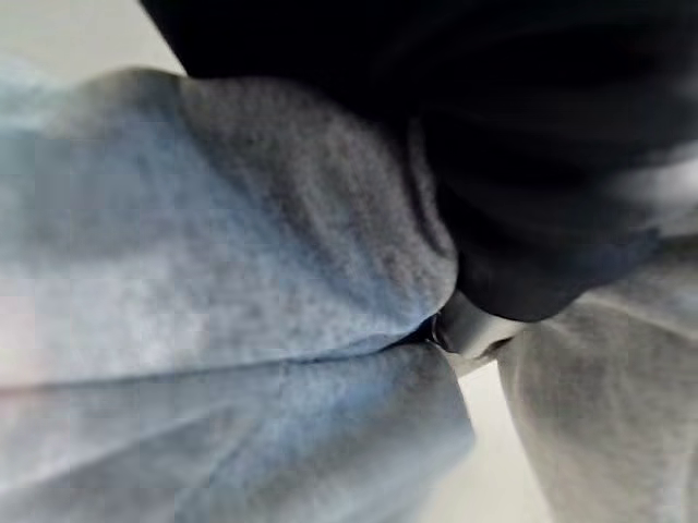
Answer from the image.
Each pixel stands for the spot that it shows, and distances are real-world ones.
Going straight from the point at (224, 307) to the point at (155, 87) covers 1.7 inches.
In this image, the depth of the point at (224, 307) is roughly 2.5 inches.
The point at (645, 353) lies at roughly 2.9 inches from the camera.
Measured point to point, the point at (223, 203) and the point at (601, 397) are 3.7 inches apart.
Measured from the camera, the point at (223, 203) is 2.6 inches away.
